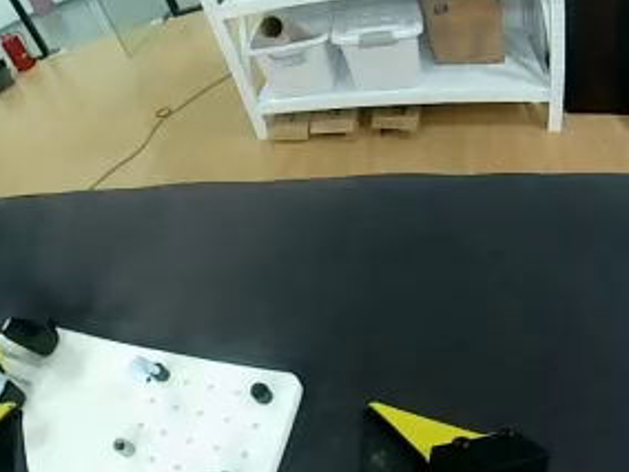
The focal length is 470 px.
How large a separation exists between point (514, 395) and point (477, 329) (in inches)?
2.04

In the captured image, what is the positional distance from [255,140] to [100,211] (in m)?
1.43

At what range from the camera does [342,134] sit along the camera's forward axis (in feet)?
5.72

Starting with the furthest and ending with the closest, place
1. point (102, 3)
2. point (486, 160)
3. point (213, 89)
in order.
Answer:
1. point (102, 3)
2. point (213, 89)
3. point (486, 160)

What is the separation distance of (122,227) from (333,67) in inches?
51.97

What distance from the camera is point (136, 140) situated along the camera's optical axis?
6.955ft

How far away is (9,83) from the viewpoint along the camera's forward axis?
11.786 feet

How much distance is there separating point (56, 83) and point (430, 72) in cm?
290.6

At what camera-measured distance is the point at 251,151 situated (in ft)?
5.97

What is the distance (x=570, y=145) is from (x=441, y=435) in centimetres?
163.4

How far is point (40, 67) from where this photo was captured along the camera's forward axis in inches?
140.21

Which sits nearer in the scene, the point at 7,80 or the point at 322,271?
the point at 322,271

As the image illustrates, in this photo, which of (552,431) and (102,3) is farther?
(102,3)

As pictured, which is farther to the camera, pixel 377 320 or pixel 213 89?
pixel 213 89

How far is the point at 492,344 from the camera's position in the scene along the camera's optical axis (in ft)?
0.91

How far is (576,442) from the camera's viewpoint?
22.2 centimetres

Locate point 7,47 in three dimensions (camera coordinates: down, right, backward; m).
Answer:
(-1.884, -2.840, -3.540)

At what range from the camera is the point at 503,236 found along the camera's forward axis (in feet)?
1.09

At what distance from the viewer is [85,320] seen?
367 mm

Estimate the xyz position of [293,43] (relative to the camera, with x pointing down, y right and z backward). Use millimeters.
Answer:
(-645, -49, -1485)

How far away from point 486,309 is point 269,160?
1.52m

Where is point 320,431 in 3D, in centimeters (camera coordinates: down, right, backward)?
(11.6, 0.7, -26.6)

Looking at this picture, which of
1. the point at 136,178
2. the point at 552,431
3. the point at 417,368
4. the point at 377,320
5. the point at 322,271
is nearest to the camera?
the point at 552,431
